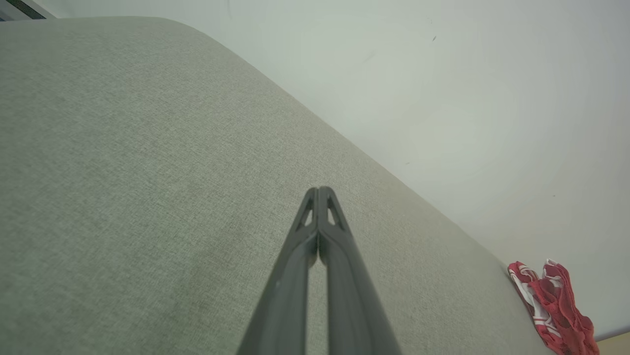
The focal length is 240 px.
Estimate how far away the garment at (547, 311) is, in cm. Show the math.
Real size ≈ 8.5 cm
Endpoints: (533, 319), (574, 299)
Size in pixels = √((574 - 533)² + (319 - 299)²) = 46 px
Depth = focal length · real size / size in pixels = 240 · 8.5 / 46 = 44.3 cm
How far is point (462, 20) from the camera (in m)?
0.49
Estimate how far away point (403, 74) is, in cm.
56.3
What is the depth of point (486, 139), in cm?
61.5
